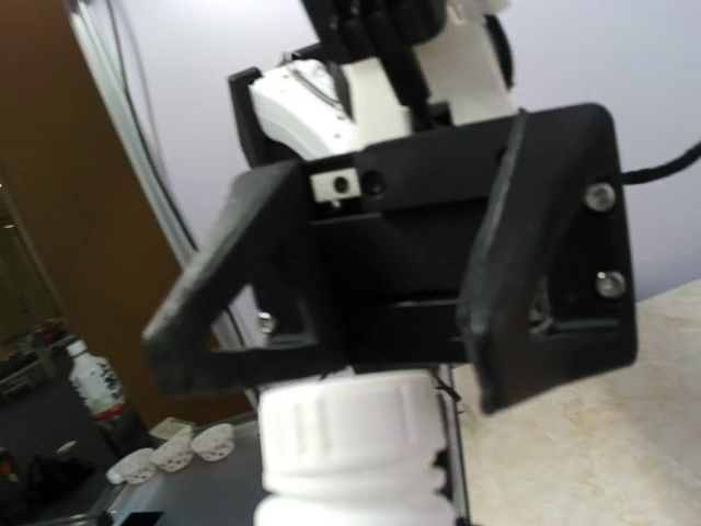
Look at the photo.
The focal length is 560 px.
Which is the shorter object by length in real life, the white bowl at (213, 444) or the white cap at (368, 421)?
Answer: white cap
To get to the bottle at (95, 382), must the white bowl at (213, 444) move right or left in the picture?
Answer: left
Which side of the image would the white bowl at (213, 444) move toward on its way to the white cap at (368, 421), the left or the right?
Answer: right
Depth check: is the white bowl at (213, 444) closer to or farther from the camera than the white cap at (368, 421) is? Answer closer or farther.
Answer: farther
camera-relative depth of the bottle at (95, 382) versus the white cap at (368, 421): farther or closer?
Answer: farther
